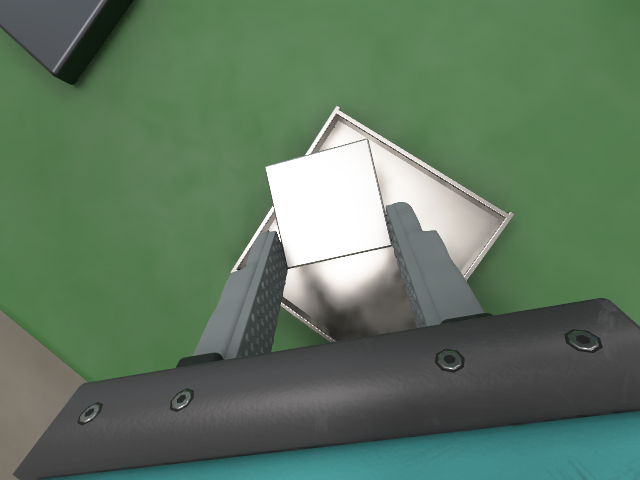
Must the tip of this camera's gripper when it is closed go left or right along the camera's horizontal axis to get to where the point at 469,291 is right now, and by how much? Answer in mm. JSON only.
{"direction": "right", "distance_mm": 32}

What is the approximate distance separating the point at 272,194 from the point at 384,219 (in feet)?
0.174

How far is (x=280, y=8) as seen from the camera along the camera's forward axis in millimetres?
199

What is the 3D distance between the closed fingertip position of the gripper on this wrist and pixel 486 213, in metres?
0.087

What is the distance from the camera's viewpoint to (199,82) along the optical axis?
0.207 metres

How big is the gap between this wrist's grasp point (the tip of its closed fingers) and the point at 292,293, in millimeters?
57

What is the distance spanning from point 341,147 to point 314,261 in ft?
0.175

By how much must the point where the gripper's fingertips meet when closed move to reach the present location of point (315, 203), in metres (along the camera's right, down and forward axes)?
(-0.009, -0.015, -0.002)

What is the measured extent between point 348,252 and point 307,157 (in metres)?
0.048

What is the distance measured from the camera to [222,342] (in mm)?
93

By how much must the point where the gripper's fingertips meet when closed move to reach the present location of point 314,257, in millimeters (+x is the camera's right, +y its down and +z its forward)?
(-9, 10, -1)

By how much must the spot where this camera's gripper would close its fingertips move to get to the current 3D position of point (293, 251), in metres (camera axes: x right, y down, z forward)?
(-0.019, 0.007, 0.000)

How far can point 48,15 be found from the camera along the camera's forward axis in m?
0.206

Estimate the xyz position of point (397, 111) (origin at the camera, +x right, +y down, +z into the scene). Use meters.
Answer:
(0.044, -0.074, 0.188)

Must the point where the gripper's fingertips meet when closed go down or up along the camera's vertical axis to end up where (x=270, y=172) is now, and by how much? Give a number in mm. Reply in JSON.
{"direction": "up", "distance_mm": 30}

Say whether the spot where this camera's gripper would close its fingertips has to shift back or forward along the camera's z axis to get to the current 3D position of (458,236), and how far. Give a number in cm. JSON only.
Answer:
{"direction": "forward", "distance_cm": 2.6}

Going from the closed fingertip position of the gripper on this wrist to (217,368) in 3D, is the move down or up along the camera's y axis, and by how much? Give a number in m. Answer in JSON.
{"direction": "down", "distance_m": 0.028}

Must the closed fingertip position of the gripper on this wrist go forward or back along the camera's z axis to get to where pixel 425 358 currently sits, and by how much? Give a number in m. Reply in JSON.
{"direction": "back", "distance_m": 0.095}

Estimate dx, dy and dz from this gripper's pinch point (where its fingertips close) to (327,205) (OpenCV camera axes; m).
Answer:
(-0.003, -0.014, -0.002)

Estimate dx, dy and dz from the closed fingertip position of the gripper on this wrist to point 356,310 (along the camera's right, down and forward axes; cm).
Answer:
(1.4, 4.2, 3.5)
